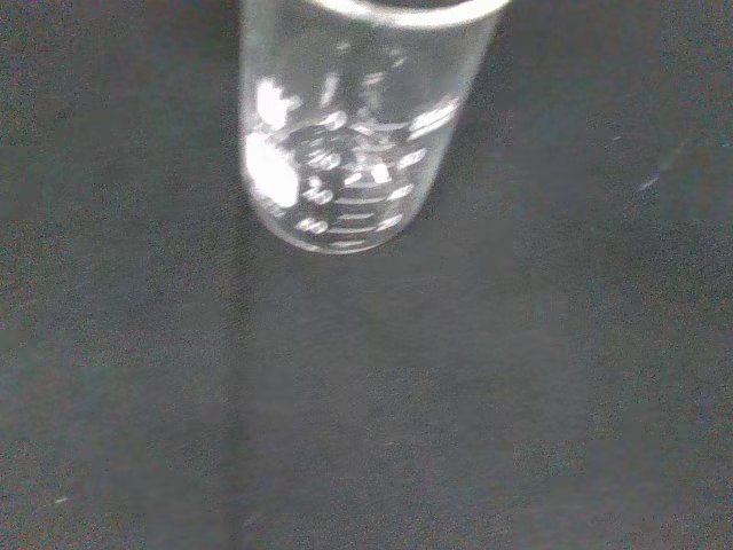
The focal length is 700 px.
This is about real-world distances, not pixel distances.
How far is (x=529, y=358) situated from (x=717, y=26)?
166 mm

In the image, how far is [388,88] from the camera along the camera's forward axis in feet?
0.428

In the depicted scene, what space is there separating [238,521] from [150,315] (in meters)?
0.053

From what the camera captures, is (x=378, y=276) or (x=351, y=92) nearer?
(x=351, y=92)

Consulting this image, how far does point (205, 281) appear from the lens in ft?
0.580

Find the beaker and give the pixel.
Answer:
(356, 126)

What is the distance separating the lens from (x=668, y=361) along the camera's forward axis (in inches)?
7.46

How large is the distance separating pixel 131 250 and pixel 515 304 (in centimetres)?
10.1

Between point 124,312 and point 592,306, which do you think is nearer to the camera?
point 124,312

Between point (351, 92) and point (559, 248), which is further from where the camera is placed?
point (559, 248)

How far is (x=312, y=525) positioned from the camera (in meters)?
0.153

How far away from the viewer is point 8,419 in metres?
0.153

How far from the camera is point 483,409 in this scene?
0.568 ft

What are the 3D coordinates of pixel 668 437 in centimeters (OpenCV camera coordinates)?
(7.5, 4.1, 17.9)

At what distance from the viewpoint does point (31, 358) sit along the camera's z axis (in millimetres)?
160

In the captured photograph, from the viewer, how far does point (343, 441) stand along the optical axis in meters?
0.163

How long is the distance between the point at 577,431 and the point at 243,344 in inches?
3.36

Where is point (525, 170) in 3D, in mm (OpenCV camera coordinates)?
(47, -32, 213)
